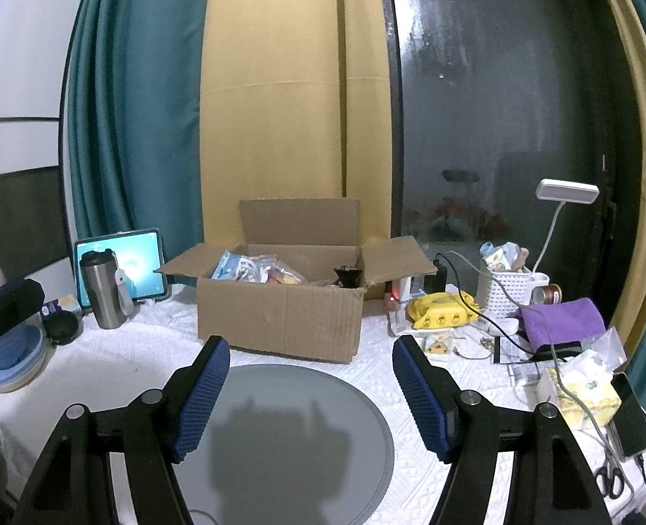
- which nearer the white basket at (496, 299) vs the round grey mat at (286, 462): the round grey mat
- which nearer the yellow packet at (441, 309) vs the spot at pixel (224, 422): the spot at pixel (224, 422)
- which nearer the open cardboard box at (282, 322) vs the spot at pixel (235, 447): the spot at pixel (235, 447)
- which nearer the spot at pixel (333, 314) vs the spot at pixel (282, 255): the spot at pixel (333, 314)
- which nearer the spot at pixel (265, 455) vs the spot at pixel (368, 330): the spot at pixel (265, 455)
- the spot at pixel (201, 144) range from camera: 563 mm
